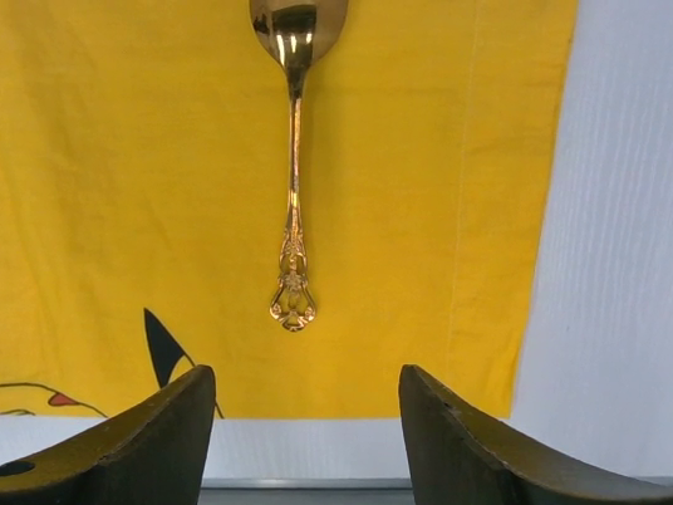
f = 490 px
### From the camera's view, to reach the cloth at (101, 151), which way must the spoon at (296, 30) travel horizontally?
left

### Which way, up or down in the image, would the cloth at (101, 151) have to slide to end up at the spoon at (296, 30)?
up

